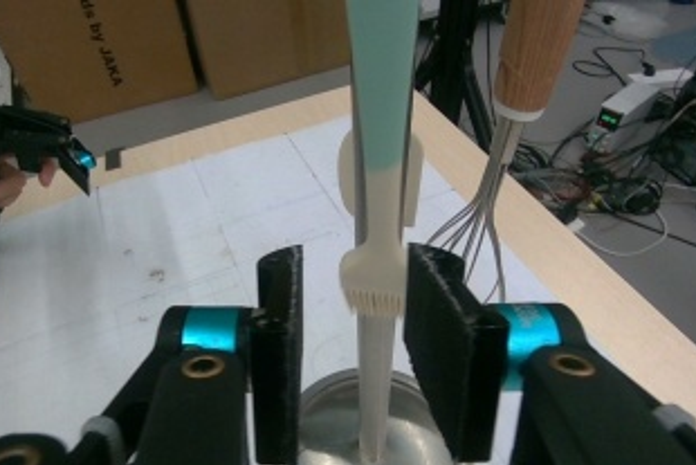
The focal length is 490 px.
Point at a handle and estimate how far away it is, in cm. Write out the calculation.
Position in the image: (522, 88)
Opposite edges: (502, 50), (561, 63)
Apparent span = sqrt((561 - 502)^2 + (63 - 50)^2) = 60 px
Real span: about 1.8 cm
Depth = focal length * real span / apparent span = 490 * 1.8 / 60 = 14.7 cm
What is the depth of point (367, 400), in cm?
28.0
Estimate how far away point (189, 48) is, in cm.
192.8
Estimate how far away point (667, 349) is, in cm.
41.2
